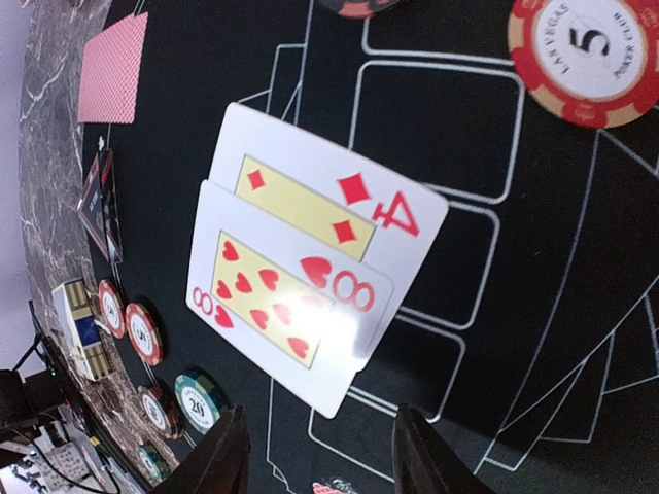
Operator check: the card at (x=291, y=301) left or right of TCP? left
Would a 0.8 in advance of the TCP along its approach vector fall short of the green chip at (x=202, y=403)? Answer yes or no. yes
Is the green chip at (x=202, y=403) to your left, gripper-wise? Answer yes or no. yes
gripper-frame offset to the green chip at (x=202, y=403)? 2.4 in to the left, then 2.2 in down, then 2.0 in forward
